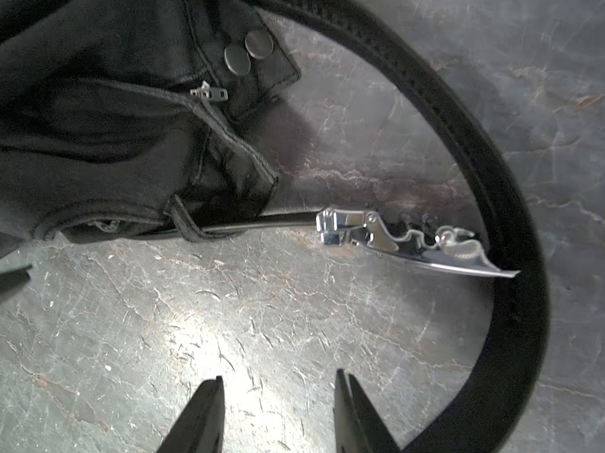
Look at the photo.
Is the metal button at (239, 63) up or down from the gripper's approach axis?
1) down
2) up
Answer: 2
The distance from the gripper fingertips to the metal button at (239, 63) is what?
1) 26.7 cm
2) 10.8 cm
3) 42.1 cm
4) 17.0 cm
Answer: 4
